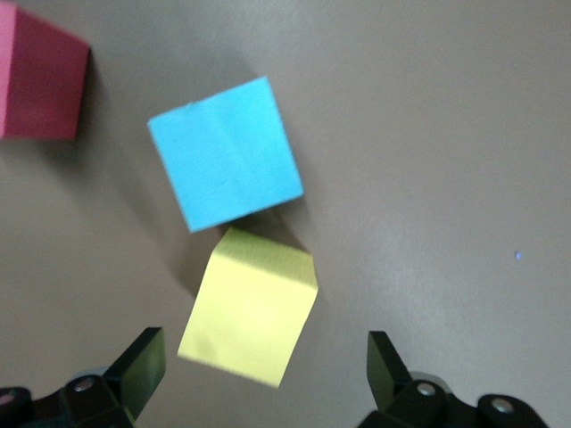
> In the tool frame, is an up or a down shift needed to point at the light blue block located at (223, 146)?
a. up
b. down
a.
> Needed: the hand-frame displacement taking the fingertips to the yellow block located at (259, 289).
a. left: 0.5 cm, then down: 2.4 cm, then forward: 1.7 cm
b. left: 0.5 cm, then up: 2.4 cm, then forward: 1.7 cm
b.
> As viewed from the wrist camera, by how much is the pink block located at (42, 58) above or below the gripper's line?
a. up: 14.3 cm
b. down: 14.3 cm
a.
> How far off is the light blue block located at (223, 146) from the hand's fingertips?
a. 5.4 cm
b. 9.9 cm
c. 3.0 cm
b.
